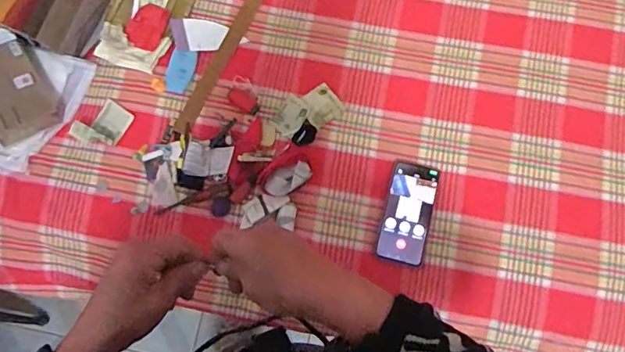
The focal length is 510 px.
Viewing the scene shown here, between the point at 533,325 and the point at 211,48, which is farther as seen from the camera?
the point at 211,48

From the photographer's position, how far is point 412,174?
0.840 m

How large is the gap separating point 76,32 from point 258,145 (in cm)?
36.8

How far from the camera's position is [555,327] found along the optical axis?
0.800 m

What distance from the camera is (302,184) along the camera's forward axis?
0.830 metres

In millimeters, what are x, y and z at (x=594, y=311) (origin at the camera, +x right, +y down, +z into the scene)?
(446, 214, 810)

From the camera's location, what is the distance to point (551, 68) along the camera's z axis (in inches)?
35.08

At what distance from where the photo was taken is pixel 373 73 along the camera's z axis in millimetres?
893

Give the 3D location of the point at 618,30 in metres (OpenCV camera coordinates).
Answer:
(0.542, -0.258, 0.909)

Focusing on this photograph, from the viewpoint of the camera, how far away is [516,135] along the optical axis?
854 mm

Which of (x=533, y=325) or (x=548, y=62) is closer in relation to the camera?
(x=533, y=325)

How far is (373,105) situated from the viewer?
2.879ft

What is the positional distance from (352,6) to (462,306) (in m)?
0.546

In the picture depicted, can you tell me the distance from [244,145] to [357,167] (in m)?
0.191

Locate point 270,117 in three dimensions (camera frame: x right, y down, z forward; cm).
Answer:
(-7.1, -9.8, 86.6)

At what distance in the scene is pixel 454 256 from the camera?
2.640 ft

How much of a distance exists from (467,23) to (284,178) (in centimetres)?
44.1

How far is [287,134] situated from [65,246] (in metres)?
0.412

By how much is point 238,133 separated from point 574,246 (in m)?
0.567

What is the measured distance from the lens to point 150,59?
0.887 m
